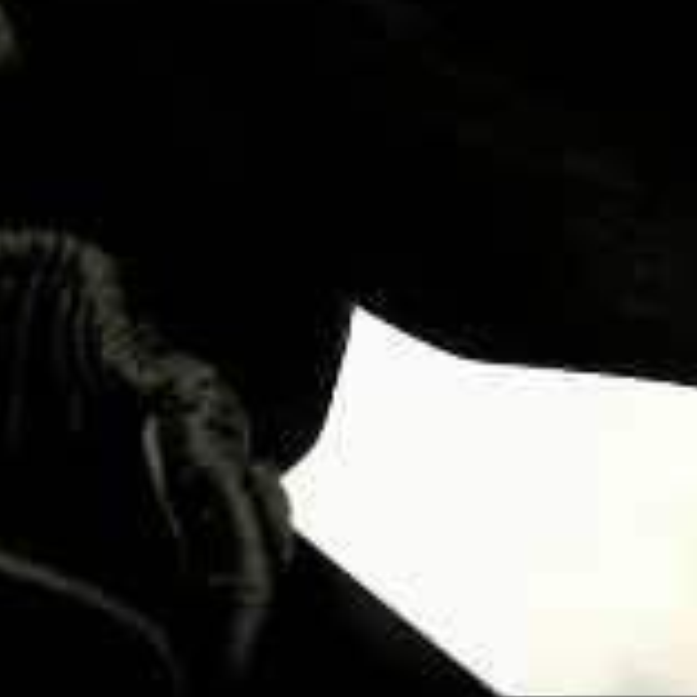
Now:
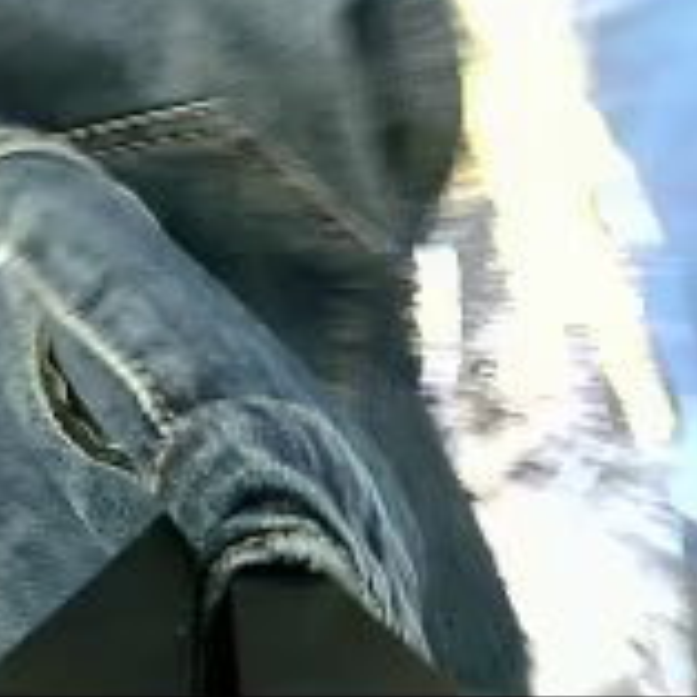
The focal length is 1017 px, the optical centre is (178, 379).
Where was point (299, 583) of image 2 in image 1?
on the gripper
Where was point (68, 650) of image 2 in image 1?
on the gripper
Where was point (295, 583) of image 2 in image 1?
on the gripper
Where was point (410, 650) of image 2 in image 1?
on the gripper
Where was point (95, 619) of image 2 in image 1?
on the gripper
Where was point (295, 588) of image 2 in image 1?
on the gripper
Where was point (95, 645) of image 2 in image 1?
on the gripper
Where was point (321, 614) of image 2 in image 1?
on the gripper
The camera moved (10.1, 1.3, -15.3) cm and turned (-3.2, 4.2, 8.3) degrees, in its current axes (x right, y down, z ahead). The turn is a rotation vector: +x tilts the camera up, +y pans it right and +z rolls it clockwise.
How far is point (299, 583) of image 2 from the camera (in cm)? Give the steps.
Match in image 1: it moves with the camera, so can't triangulate
Estimated depth ≈ 14.4 cm
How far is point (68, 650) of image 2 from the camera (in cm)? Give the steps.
Match in image 1: it moves with the camera, so can't triangulate
Estimated depth ≈ 12.8 cm
